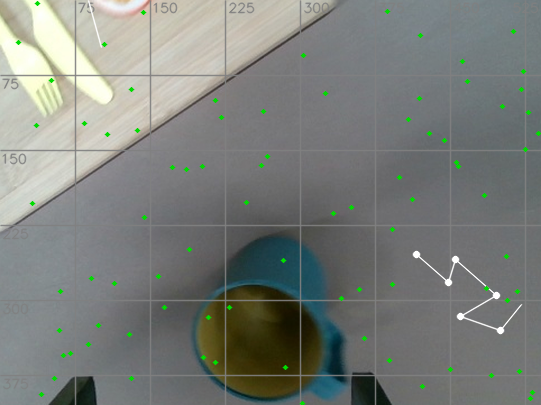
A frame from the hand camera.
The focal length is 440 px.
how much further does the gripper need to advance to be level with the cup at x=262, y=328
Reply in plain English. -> Estimated 16.5 centimeters.
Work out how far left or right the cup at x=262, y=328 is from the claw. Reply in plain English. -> 1.9 centimeters to the right or so.
